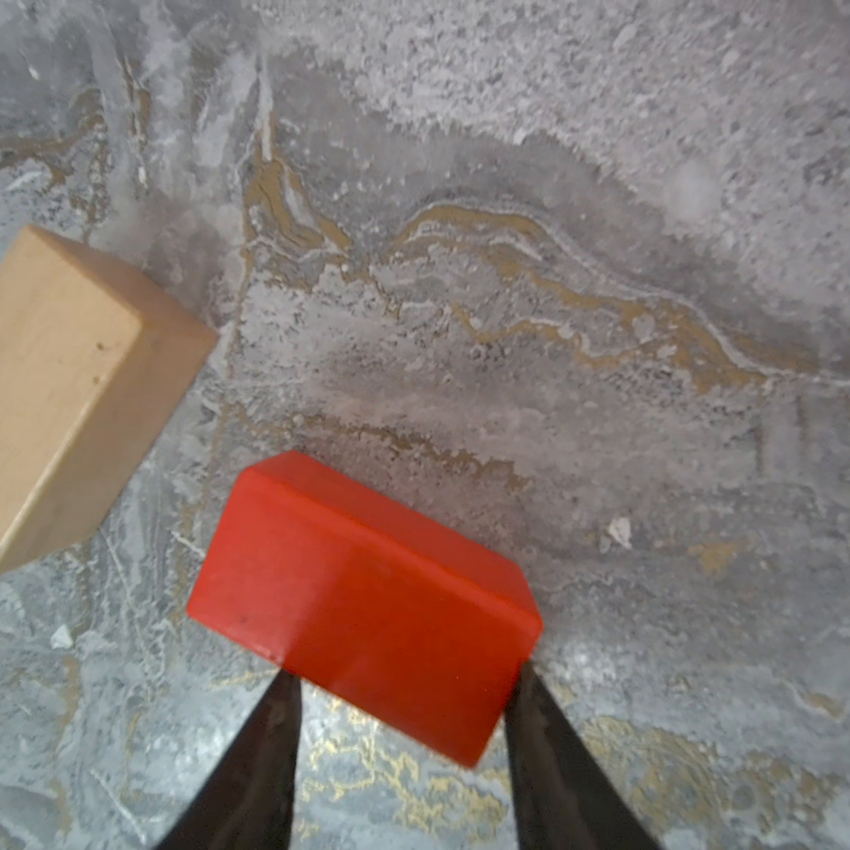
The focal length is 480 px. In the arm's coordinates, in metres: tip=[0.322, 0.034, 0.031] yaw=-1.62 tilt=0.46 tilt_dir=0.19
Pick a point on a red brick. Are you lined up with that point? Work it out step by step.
Red brick: at (359, 589)
Going straight down, the gripper lands at: (410, 690)
Gap right in the picture ≈ -0.008 m
Gap up in the picture ≈ 0.023 m
Picture right, in the arm's axes = (cos(yaw), sin(yaw)) = (cos(-1.62), sin(-1.62)) = (-0.049, -0.999)
Picture up, in the arm's axes = (-sin(yaw), cos(yaw)) = (0.999, -0.049)
Move = gap right * picture right + gap up * picture up = -0.008 * (-0.049, -0.999) + 0.023 * (0.999, -0.049) = (0.023, 0.007) m
Target = tip + move = (0.322, 0.034) + (0.023, 0.007) = (0.345, 0.041) m
Length of the move = sqrt(0.023^2 + 0.007^2) = 0.024 m
Lined up (within 0.02 m)? 0.024 >= 0.02, so no
